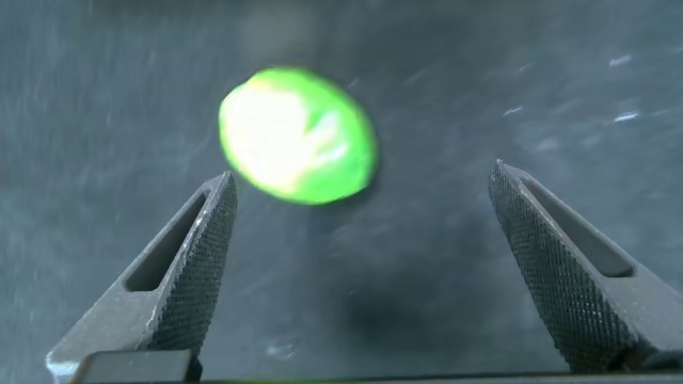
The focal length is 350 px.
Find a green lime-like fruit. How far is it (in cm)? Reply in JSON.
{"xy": [297, 138], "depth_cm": 16.0}
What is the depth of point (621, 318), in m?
0.065
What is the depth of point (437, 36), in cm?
21.2
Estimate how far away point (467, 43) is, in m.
0.213
